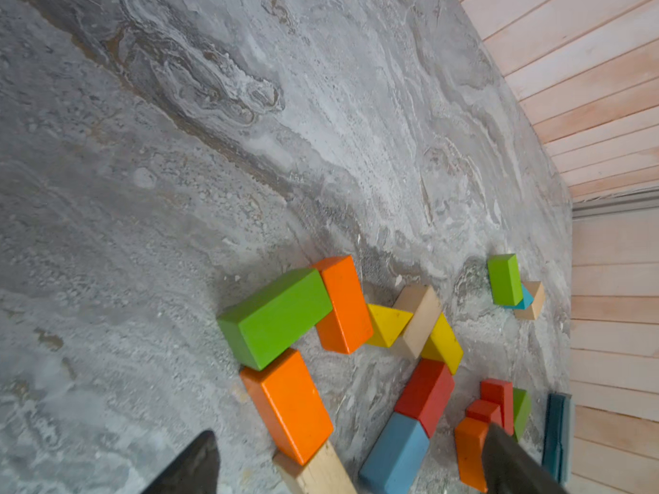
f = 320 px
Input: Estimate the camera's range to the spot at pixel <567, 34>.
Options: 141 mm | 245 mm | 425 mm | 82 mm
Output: 425 mm
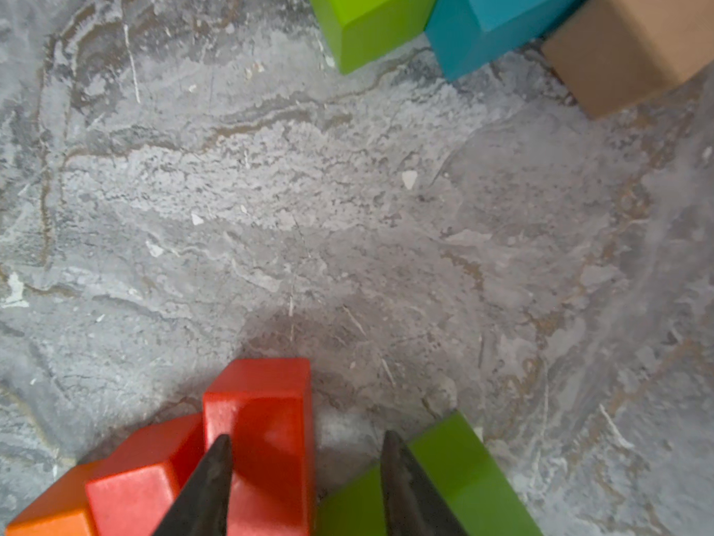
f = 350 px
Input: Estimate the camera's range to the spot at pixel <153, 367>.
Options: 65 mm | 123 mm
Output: 123 mm
